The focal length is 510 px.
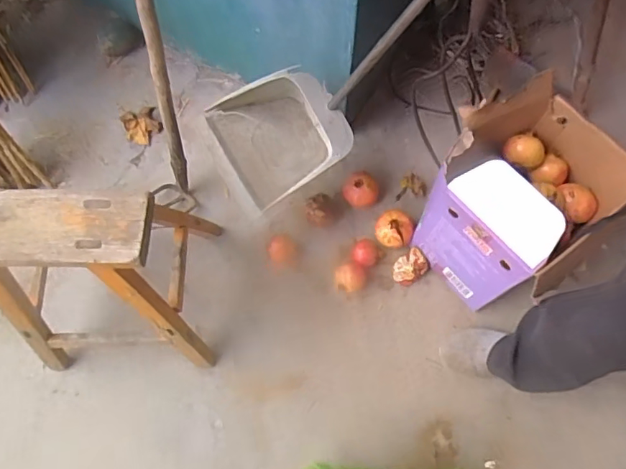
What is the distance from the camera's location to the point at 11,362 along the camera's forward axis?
120.3 centimetres

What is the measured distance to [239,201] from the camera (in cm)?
108.9

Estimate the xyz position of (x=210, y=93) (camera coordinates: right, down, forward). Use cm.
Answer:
(-28.7, -39.9, 141.6)

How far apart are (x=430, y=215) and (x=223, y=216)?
51.1 cm

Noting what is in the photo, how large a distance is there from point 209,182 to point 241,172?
0.321 meters

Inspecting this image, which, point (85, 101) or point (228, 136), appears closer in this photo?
point (228, 136)

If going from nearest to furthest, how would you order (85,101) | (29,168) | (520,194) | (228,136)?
1. (520,194)
2. (228,136)
3. (29,168)
4. (85,101)

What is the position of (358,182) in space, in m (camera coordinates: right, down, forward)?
(0.110, -0.126, 1.206)

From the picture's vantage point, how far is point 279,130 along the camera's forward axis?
1088 millimetres

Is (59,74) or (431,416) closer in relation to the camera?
(431,416)

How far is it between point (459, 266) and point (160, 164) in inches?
31.56

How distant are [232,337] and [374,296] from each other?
34.9 cm

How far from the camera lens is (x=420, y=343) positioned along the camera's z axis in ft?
3.910

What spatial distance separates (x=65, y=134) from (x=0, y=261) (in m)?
0.741

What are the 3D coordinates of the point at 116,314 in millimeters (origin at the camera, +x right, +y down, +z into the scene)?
(-477, 193, 1253)

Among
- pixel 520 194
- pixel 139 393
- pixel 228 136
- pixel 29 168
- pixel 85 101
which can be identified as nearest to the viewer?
pixel 520 194

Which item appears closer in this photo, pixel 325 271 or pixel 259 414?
pixel 259 414

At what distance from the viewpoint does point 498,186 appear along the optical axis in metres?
0.910

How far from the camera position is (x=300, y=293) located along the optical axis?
125.1 cm

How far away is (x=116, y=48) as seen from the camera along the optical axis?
143.2 centimetres

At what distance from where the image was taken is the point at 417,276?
1192 millimetres

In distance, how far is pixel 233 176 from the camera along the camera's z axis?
1.041 metres

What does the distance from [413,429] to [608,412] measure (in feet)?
1.376
